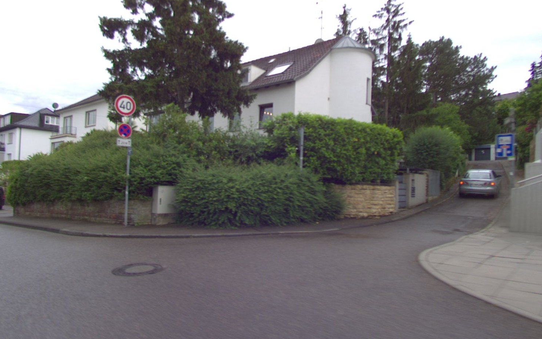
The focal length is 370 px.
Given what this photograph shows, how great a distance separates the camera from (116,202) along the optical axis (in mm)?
11080

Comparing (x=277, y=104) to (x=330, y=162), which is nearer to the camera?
(x=330, y=162)

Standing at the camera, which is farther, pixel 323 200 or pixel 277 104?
pixel 277 104

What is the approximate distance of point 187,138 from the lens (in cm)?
1225

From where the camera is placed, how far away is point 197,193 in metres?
10.2

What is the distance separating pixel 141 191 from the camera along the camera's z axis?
1091 centimetres

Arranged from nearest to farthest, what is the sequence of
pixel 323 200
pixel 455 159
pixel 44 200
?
pixel 323 200
pixel 44 200
pixel 455 159

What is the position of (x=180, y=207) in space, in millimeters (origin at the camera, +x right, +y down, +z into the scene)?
(-2626, 1085, 10606)

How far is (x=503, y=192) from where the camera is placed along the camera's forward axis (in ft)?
72.5

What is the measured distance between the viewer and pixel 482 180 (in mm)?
19279

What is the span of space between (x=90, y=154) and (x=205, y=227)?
6.59m

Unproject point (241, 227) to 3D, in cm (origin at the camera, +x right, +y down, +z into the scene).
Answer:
(-84, 162, 1058)

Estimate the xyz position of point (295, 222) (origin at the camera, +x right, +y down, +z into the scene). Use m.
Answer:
(0.72, 1.54, 11.04)

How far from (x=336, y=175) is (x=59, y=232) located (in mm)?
8932

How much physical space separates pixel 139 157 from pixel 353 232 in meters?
6.85

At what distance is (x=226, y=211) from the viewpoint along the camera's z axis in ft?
34.2

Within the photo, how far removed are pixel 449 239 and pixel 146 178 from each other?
28.3ft

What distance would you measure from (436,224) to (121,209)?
11.1 meters

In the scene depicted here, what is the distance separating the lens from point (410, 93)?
119ft

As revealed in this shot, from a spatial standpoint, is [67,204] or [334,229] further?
[67,204]

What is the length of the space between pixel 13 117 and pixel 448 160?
6431cm

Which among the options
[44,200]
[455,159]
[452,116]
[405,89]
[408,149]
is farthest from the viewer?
[405,89]

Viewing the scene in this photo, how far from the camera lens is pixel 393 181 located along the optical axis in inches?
609
